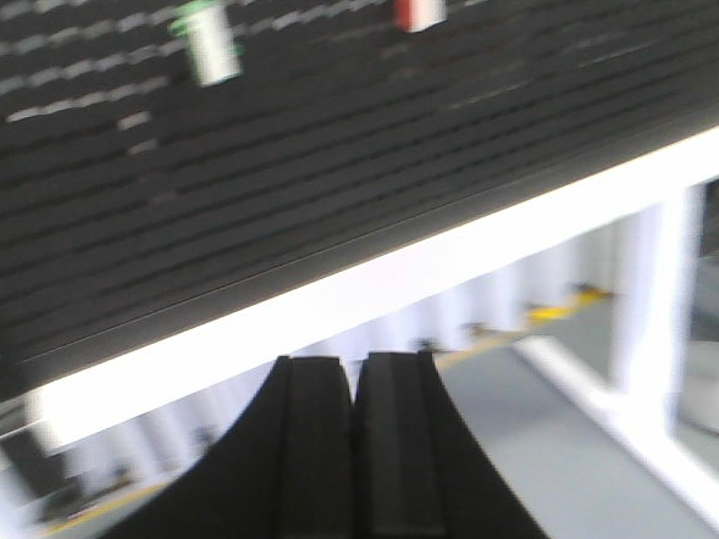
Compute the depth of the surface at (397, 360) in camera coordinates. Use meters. about 0.110m
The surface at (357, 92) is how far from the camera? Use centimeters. about 37.3cm
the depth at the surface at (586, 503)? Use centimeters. about 119.7cm
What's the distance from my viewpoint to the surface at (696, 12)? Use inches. about 18.6in
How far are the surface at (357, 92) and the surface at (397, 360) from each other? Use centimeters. about 29.2cm
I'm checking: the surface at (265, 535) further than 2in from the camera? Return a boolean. true
